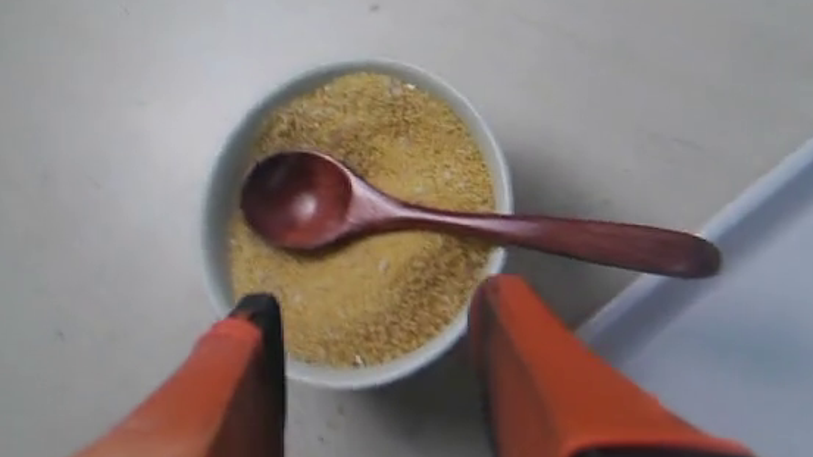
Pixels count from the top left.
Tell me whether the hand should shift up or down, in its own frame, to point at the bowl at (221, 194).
It's down.
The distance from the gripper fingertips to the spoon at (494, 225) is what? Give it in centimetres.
13.0 centimetres from the fingertips.
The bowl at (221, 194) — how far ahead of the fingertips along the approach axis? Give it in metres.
Around 0.166 metres forward.
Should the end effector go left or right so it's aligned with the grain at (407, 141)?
It's right for the grain at (407, 141).
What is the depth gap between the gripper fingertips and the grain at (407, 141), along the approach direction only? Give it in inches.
6.4 inches along the approach axis.
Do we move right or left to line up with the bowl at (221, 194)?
Looks like left.
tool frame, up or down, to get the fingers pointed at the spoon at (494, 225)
Shift down.
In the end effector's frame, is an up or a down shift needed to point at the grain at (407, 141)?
You'd move down.
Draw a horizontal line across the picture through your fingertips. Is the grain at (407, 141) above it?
Yes.
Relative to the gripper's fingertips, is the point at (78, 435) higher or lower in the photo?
The point at (78, 435) is lower in the photo.
